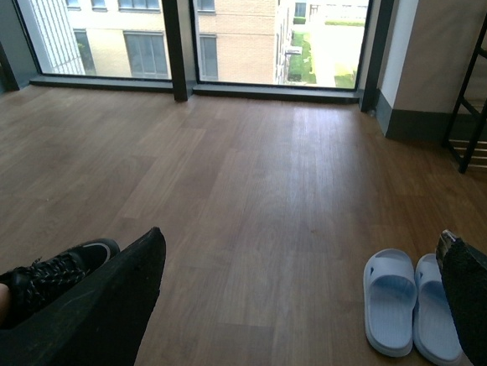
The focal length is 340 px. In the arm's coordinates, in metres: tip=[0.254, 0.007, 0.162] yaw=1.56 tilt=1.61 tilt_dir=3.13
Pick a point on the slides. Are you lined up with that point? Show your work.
Slides: pixel (392, 300)
Where the gripper would land if lowered straight down: (297, 240)
Offset right in the picture: about 0.008 m
Offset up in the picture: about -0.045 m
Picture right, in the arm's axes = (cos(yaw), sin(yaw)) = (cos(1.56), sin(1.56)) = (0.011, 1.000)
Picture up, in the arm's axes = (-sin(yaw), cos(yaw)) = (-1.000, 0.011)
Move = offset right * picture right + offset up * picture up = 0.008 * (0.011, 1.000) + (-0.045) * (-1.000, 0.011) = (0.045, 0.008) m
New position = tip + move = (0.254, 0.007) + (0.045, 0.008) = (0.299, 0.015) m
Length of the move = sqrt(0.045^2 + 0.008^2) = 0.046 m
Lined up (within 0.02 m)? 0.046 >= 0.02, so no
